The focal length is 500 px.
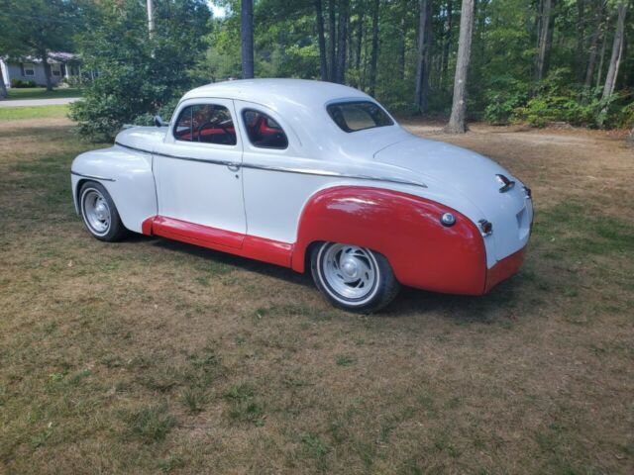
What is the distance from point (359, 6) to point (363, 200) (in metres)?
24.1

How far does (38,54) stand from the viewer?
41094mm

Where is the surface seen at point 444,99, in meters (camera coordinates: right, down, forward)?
(5.75, -6.24, 22.67)

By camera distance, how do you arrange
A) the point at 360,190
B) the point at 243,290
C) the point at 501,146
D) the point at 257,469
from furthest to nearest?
the point at 501,146 > the point at 243,290 > the point at 360,190 > the point at 257,469

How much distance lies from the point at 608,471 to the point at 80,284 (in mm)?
4211

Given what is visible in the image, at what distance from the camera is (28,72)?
55031 millimetres

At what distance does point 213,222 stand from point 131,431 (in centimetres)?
240

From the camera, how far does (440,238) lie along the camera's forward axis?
3496mm

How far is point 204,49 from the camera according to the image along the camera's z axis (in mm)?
15492

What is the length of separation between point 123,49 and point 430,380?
12.0 meters

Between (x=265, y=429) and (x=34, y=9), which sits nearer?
(x=265, y=429)

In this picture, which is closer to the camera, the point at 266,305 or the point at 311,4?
the point at 266,305

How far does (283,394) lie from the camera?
9.96ft

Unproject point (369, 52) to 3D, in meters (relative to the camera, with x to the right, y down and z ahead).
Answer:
(3.84, -13.62, 37.00)

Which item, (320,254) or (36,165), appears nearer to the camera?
(320,254)

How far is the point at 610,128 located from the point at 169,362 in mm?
17065

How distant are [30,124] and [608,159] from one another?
17.1 m

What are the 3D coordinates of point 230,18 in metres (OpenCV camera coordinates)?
(-4.75, -12.01, 27.47)

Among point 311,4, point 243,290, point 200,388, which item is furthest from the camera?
point 311,4

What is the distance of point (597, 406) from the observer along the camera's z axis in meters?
2.92

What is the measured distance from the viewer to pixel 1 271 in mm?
4793

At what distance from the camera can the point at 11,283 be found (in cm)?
454

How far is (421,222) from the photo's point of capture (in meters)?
3.52
